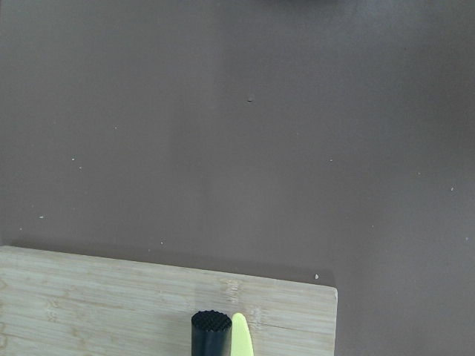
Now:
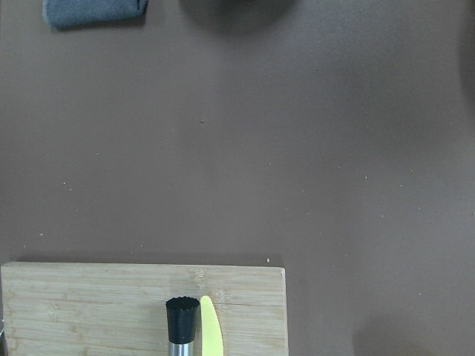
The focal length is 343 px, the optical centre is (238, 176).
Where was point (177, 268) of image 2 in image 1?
[205, 275]
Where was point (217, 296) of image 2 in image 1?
[252, 314]
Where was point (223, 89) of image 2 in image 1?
[281, 62]
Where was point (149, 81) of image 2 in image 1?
[187, 43]
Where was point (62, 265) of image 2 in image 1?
[65, 256]
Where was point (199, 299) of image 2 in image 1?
[230, 316]
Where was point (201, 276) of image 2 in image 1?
[234, 288]
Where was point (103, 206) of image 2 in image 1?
[118, 191]
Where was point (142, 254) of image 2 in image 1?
[161, 253]
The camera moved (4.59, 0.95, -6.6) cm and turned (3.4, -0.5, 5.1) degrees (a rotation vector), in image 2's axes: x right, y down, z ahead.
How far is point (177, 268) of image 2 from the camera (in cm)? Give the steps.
In image 1: (205, 275)
Lens distortion: small
Without the rotation = (205, 275) rotated by (-3.4, 0.5, -5.1) degrees = (217, 300)
Parallax in x = 217 - 177 = 40 px
Pixels from centre = 217 - 238 = -21 px
Depth = (focal length * move right - pixels from centre * move ahead) / parallax = (343 * 4.59 - (-21) * (-6.6)) / 40 = (1574.37 - 138.6) / 40 = 1435.77 / 40 = 35.9 cm
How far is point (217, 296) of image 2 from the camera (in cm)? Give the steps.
In image 1: (252, 314)
Lens distortion: small
Without the rotation = (252, 314) rotated by (-3.4, 0.5, -5.1) degrees = (269, 336)
Parallax in x = 269 - 217 = 52 px
Pixels from centre = 269 - 238 = 31 px
Depth = (focal length * move right - pixels from centre * move ahead) / parallax = (343 * 4.59 - 31 * (-6.6)) / 52 = (1574.37 - (-204.6)) / 52 = 1778.97 / 52 = 34.2 cm
